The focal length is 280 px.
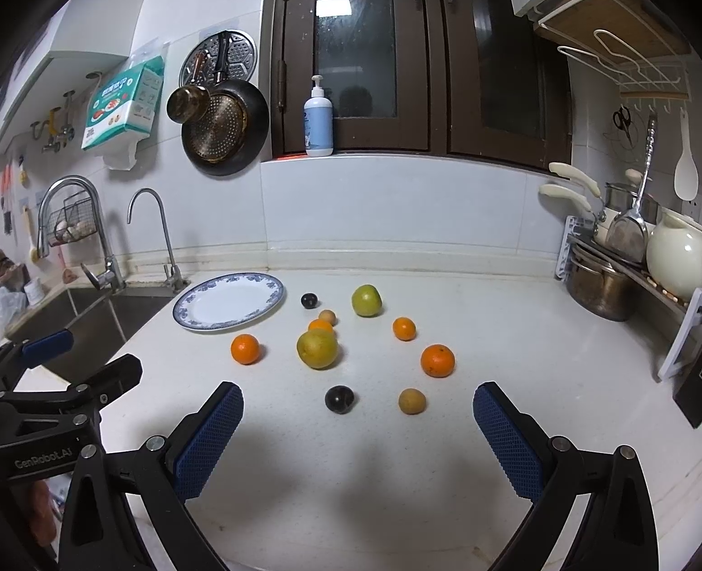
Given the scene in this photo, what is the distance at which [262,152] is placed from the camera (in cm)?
55.5

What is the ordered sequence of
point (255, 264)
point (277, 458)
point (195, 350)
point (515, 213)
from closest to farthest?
point (277, 458) → point (195, 350) → point (515, 213) → point (255, 264)

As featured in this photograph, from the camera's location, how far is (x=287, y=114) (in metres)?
0.56

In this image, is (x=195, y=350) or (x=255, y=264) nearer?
(x=195, y=350)

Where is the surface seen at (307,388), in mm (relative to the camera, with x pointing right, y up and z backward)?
(-51, -119, -308)

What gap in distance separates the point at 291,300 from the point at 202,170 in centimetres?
39.0

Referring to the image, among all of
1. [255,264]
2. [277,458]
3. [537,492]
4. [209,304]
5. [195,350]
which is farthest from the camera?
[255,264]

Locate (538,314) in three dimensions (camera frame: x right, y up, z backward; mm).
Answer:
(349, -50, -437)

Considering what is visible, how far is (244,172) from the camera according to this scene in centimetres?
56.6

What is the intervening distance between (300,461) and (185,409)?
0.519 ft

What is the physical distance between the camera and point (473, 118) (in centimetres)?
52.4

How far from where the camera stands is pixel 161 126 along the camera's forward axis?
0.51 m

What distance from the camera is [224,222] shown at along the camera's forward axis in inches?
24.44

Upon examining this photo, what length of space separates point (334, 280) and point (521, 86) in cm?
67.9

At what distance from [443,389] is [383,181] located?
42.6cm

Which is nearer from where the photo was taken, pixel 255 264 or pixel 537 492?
pixel 537 492

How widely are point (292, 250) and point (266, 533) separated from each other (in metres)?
0.55

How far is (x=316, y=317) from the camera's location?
1.478 ft

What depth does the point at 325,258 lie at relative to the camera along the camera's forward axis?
624mm

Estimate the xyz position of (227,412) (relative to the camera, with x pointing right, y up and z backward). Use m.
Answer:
(-0.046, -0.046, -0.089)

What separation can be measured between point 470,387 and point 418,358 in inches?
3.19

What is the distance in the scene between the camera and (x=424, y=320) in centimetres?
43.4
